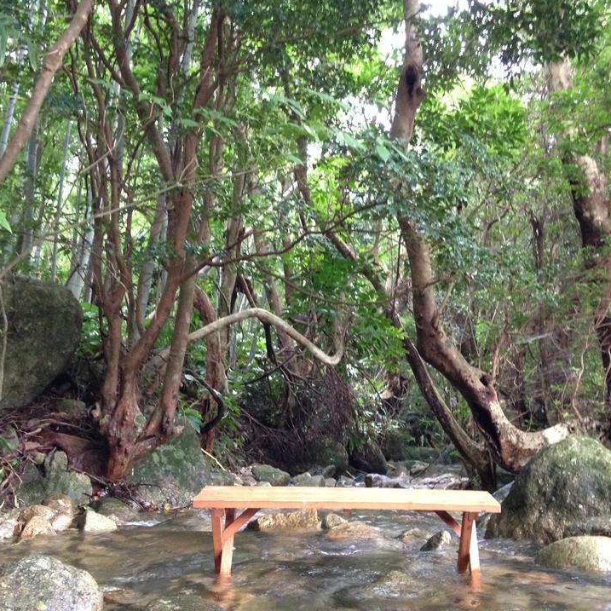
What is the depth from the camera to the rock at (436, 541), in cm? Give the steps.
Opposite edges: (420, 550), (451, 534)
True span parallel to the image plane ≈ 28.2 cm
Apparent span = √((451 − 420)² + (550 − 534)²) = 35 px
Focal length ≈ 690 px
Depth = focal length × true span / apparent span = 690 × 28.2 / 35 = 555.9 cm
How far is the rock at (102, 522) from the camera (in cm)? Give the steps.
Opposite edges: (82, 525), (118, 525)
True span parallel to the image plane ≈ 30.3 cm
Apparent span = 118 − 82 = 36 px
Depth = focal length × true span / apparent span = 690 × 30.3 / 36 = 580.8 cm
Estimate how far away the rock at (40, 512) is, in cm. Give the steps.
Opposite edges: (18, 520), (55, 511)
True span parallel to the image plane ≈ 31.5 cm
Apparent span = √((55 − 18)² + (520 − 511)²) = 38 px
Depth = focal length × true span / apparent span = 690 × 31.5 / 38 = 572.0 cm
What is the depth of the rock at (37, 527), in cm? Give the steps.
Opposite edges: (19, 536), (54, 530)
True span parallel to the image plane ≈ 28.3 cm
Apparent span = √((54 − 19)² + (536 − 530)²) = 36 px
Depth = focal length × true span / apparent span = 690 × 28.3 / 36 = 542.4 cm
